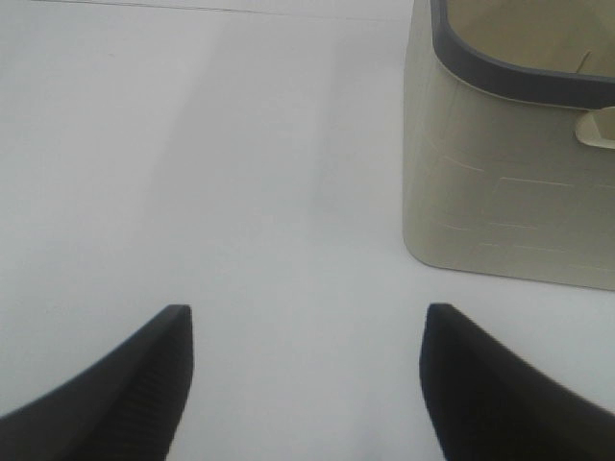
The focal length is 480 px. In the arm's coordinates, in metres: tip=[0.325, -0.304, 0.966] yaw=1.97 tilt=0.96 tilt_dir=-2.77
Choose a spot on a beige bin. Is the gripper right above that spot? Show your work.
Beige bin: pixel (500, 192)
Going straight down, the gripper lands: below the picture
Error right in the picture ~ 0.145 m
Error up in the picture ~ 0.160 m
Picture right, in the arm's axes = (cos(yaw), sin(yaw)) = (cos(1.97), sin(1.97)) = (-0.389, 0.921)
Picture up, in the arm's axes = (-sin(yaw), cos(yaw)) = (-0.921, -0.389)
Move = error right * picture right + error up * picture up = 0.145 * (-0.389, 0.921) + 0.160 * (-0.921, -0.389) = (-0.204, 0.071) m
Target = tip + move = (0.325, -0.304) + (-0.204, 0.071) = (0.121, -0.233) m
Distance to move = sqrt((-0.204)**2 + 0.071**2) = 0.216 m
Lined up (within 0.02 m)? 0.216 >= 0.02, so no
